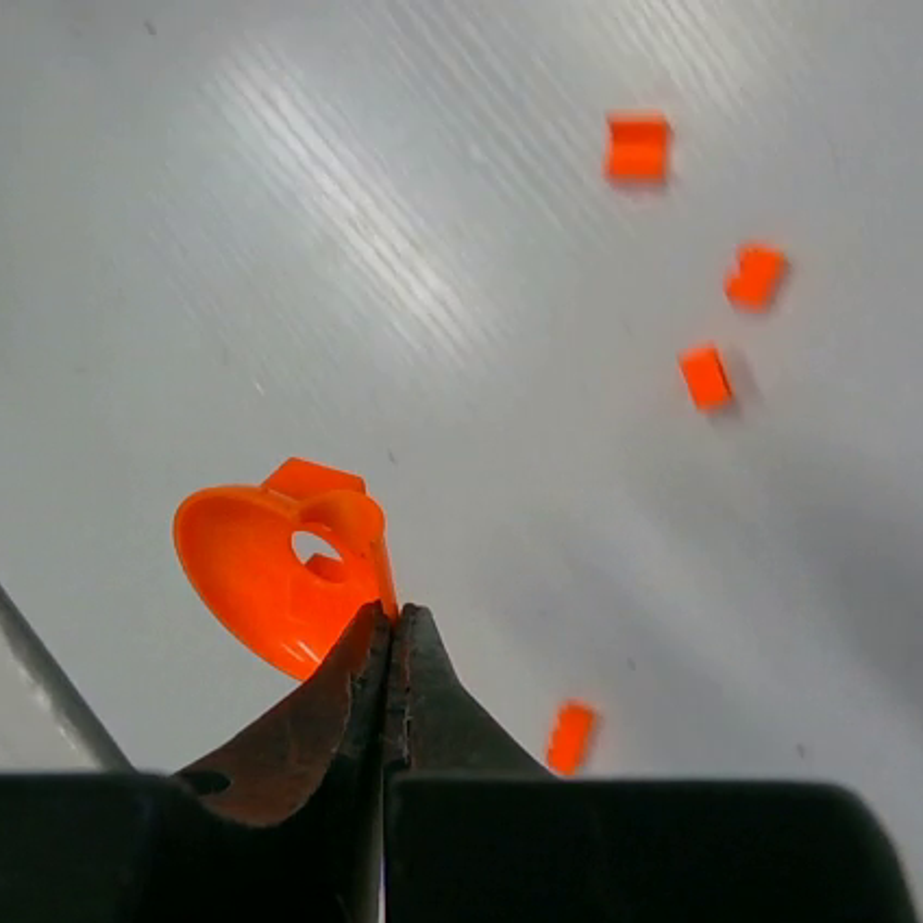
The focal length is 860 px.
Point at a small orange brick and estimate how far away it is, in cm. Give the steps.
Position in the image: (702, 364)
Opposite edges: (696, 349), (715, 407)
Apparent size = sqrt((715 - 696)^2 + (407 - 349)^2) = 61 px
Physical size ≈ 1.7 cm
Depth = focal length * physical size / apparent size = 860 * 1.7 / 61 = 24.0 cm
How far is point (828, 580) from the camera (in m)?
0.26
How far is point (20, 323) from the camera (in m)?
0.34
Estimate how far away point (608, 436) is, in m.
0.27
